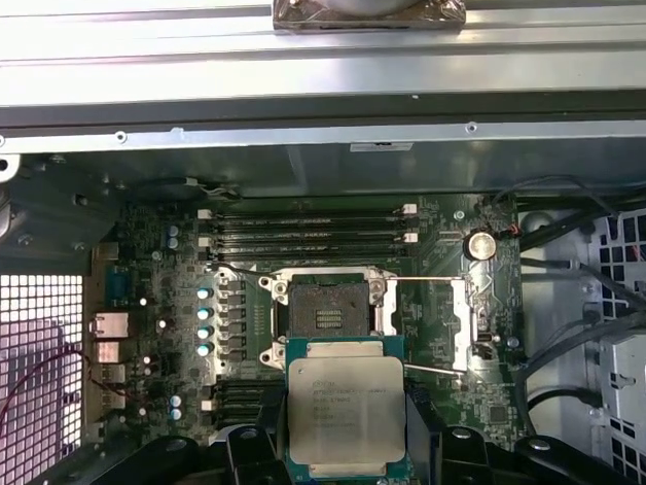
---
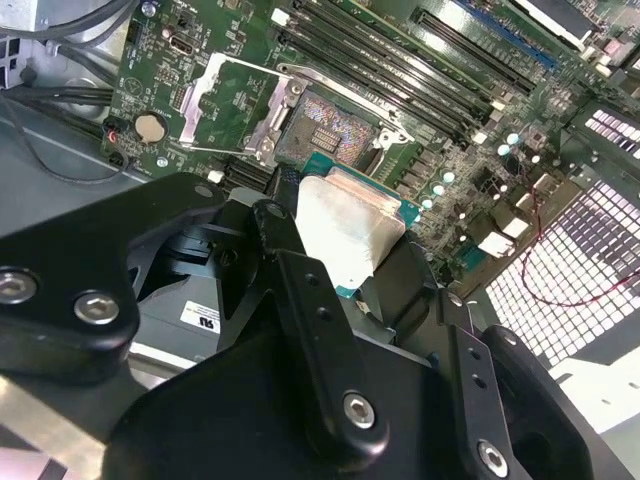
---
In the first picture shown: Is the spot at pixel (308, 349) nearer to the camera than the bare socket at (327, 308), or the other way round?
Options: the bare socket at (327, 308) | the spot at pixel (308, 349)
the spot at pixel (308, 349)
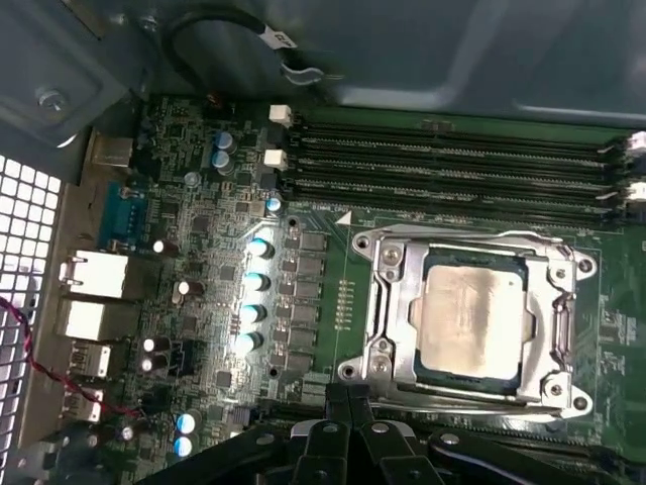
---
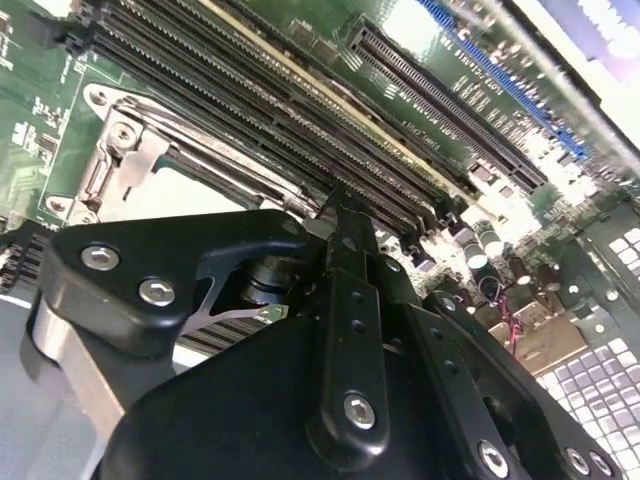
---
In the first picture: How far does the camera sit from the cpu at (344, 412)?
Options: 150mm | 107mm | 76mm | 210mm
150mm
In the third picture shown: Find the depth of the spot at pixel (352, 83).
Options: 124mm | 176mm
176mm
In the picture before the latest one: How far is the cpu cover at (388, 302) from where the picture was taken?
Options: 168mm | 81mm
168mm
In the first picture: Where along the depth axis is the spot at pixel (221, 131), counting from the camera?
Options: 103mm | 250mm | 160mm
160mm
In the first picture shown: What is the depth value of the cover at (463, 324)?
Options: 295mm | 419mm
295mm
